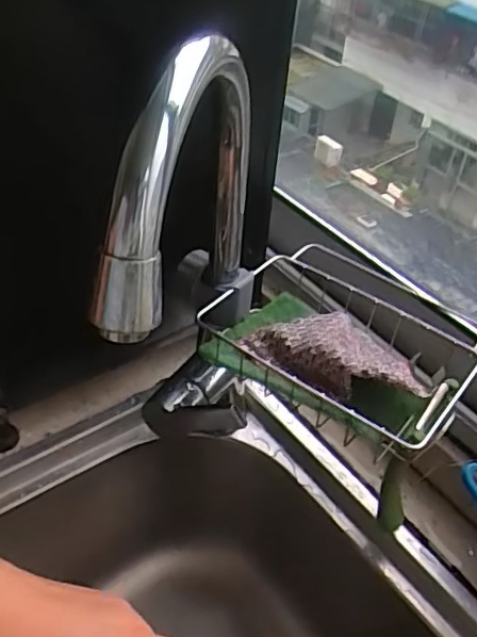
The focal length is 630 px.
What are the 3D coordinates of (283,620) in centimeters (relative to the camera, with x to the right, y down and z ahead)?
(5.1, 34.1, 70.4)

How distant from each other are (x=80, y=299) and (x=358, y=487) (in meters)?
0.330

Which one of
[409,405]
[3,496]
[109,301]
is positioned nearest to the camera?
[109,301]

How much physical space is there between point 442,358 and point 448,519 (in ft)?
0.507

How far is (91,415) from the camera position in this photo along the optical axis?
573mm

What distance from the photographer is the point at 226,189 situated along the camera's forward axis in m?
0.412

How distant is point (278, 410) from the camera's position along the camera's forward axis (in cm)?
58.4

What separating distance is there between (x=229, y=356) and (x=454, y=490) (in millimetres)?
230

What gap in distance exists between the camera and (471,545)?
501 millimetres

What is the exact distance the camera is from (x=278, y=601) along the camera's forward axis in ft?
2.328

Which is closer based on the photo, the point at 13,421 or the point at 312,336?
the point at 312,336

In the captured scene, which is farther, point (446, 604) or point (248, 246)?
point (248, 246)

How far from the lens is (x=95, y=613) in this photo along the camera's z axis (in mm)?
298

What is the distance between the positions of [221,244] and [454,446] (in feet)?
0.791

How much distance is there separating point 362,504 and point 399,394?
0.422 feet

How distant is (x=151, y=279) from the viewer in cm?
27.0

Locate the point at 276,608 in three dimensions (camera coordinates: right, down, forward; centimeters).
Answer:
(4.3, 33.0, 70.8)

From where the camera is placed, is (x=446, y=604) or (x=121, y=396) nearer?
(x=446, y=604)

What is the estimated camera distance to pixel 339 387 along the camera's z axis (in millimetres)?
420

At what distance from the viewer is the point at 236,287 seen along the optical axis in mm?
469

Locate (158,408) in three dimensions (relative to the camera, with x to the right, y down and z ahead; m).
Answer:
(-0.063, 0.070, 0.490)

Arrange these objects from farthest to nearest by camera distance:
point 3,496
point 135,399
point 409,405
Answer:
point 135,399
point 3,496
point 409,405

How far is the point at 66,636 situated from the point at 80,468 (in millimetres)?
270
